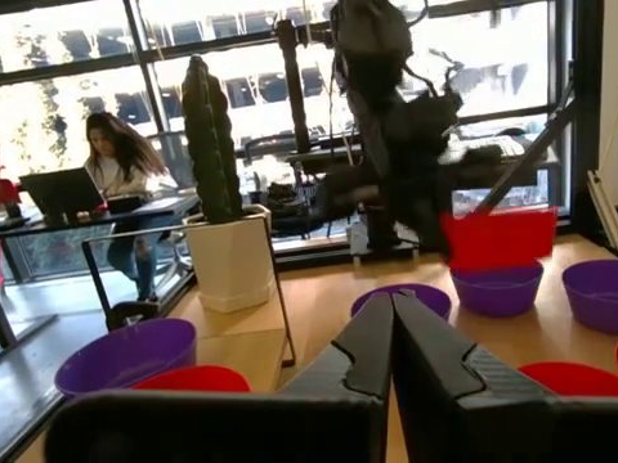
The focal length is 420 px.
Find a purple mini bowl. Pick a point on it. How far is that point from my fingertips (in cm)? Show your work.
Where the fingertips would meet: pixel (388, 308), depth: about 11.0 cm
Purple mini bowl: pixel (496, 291), depth: about 50.5 cm
Ahead = object depth - fingertip depth = 50.5 - 11.0 = 39.5 cm
Right of the fingertips: about 16.7 cm
Down from the fingertips: about 4.9 cm
Straight-line distance = sqrt(ahead^2 + right^2 + down^2) = sqrt(39.5^2 + 16.7^2 + 4.9^2) = 43.2 cm
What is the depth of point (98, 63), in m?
3.00
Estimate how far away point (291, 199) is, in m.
2.90
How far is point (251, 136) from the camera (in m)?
3.23
